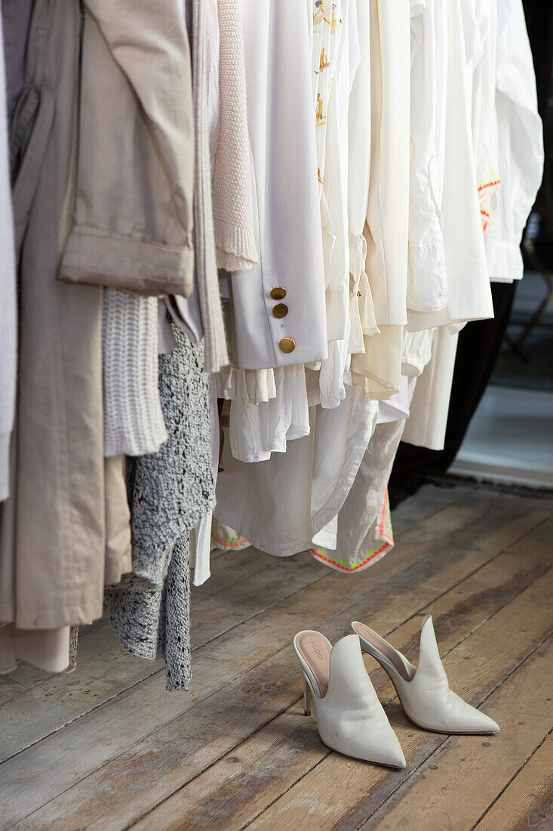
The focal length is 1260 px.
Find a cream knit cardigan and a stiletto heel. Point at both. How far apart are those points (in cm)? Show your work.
Cream knit cardigan: at (130, 375), depth ≈ 133.6 cm
Stiletto heel: at (424, 684), depth ≈ 178.2 cm
Offset across the image ≈ 56.1 cm
Depth offset = 178.2 - 133.6 = 44.6 cm
Straight-line distance = sqrt(offset across the image^2 + depth offset^2) = sqrt(56.1^2 + 44.6^2) = 71.7 cm
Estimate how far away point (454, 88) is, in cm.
185.2
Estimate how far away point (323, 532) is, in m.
2.02
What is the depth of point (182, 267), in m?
1.31
